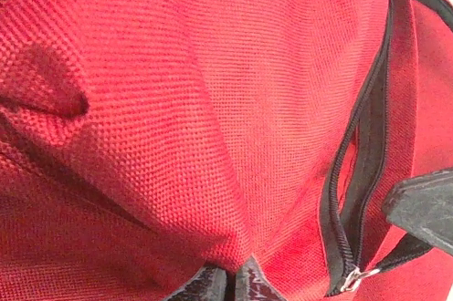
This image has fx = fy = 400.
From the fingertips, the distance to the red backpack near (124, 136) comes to 67 mm.
